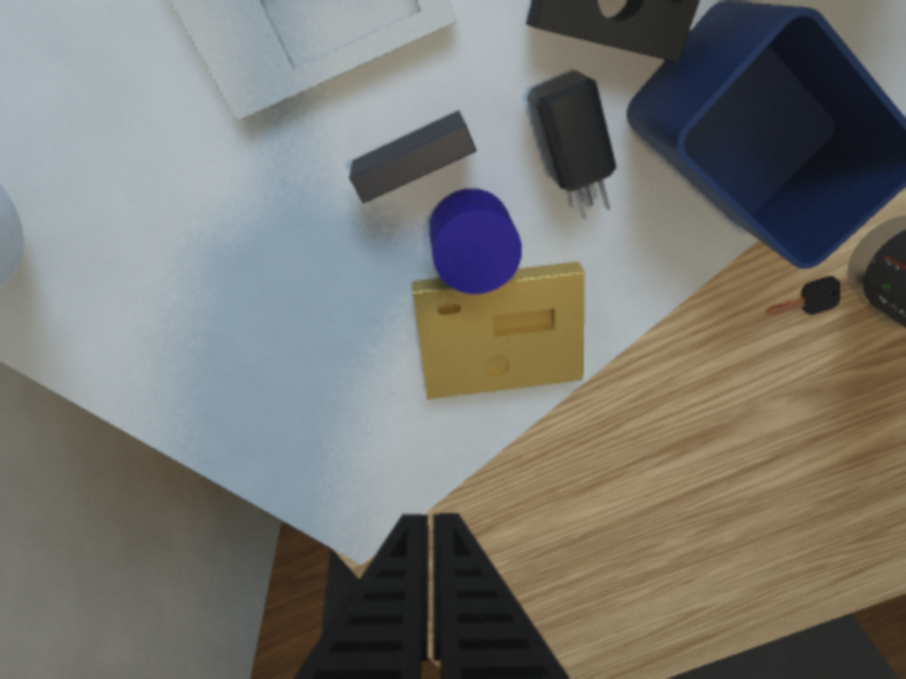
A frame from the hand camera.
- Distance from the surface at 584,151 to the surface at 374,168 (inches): 4
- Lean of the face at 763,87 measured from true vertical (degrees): 90
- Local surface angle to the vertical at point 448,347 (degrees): 90
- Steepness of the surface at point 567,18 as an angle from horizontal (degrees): 0
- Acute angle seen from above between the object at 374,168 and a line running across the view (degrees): 24
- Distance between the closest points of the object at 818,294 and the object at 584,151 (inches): 5
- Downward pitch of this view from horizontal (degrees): 60
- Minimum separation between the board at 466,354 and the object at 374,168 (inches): 2
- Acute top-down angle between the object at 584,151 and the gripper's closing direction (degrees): 68
